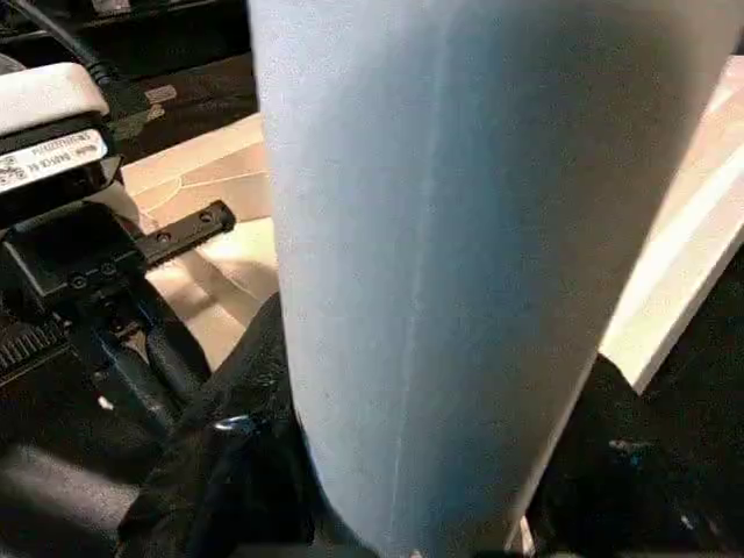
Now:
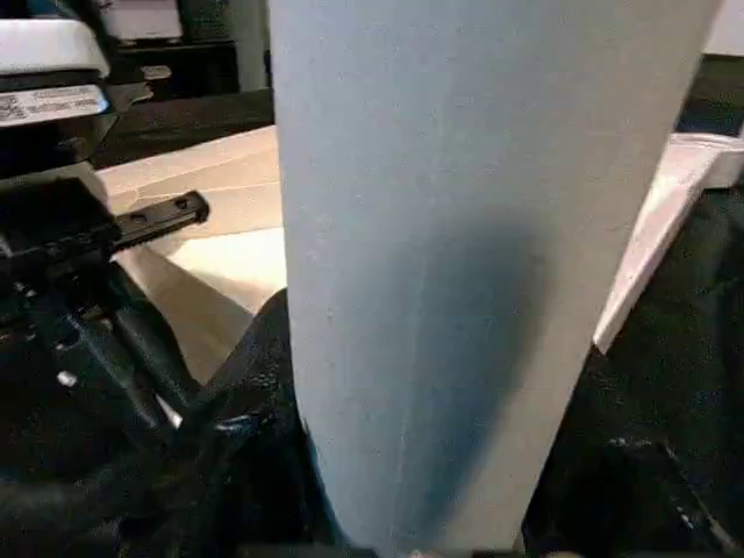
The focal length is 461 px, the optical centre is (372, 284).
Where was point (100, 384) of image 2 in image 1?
[134, 409]
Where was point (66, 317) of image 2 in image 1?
[101, 346]
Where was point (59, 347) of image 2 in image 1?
[97, 374]
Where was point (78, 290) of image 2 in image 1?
[110, 315]
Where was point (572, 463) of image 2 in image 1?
on the gripper
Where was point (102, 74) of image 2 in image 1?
[102, 113]
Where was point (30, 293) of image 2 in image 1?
[67, 323]
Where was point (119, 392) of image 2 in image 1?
[151, 417]
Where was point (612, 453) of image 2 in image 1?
on the gripper
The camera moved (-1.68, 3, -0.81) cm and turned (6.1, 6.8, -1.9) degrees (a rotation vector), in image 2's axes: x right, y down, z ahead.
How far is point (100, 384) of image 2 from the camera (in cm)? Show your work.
Same point in image 1: (134, 409)
Lens distortion: small
Without the rotation = (134, 409) rotated by (-6.1, -6.8, 1.9) degrees = (44, 465)
Shift in y = 465 − 384 = 81 px
Pixels from centre = 465 − 284 = 181 px
Depth = (focal length × move down − pixels from centre × move ahead) ÷ shift = (461 × 3 − 181 × (-0.81)) ÷ 81 = (1383 − (-146.61)) ÷ 81 = 1529.61 ÷ 81 = 18.9 cm
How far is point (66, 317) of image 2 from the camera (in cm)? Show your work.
Same point in image 1: (101, 346)
Lens distortion: small
Without the rotation = (101, 346) rotated by (-6.1, -6.8, 1.9) degrees = (12, 393)
Shift in y = 393 − 317 = 76 px
Pixels from centre = 393 − 284 = 109 px
Depth = (focal length × move down − pixels from centre × move ahead) ÷ shift = (461 × 3 − 109 × (-0.81)) ÷ 76 = (1383 − (-88.29)) ÷ 76 = 1471.29 ÷ 76 = 19.4 cm
